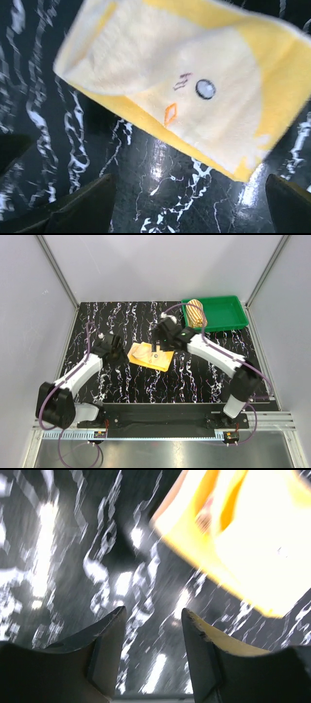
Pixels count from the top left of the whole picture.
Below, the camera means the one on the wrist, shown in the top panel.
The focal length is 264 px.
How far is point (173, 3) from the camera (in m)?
0.255
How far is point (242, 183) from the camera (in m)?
0.296
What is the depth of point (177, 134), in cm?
27.7
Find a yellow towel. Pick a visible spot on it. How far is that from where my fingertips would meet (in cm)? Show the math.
Where the fingertips would meet: at (190, 181), depth: about 14.9 cm
Yellow towel: at (197, 84), depth: about 25.7 cm
Forward = object depth - fingertip depth = 25.7 - 14.9 = 10.8 cm
Right of the fingertips: about 0.6 cm
Down from the fingertips: about -8.1 cm
Total distance = sqrt(forward^2 + right^2 + down^2) = sqrt(10.8^2 + 0.6^2 + (-8.1)^2) = 13.5 cm
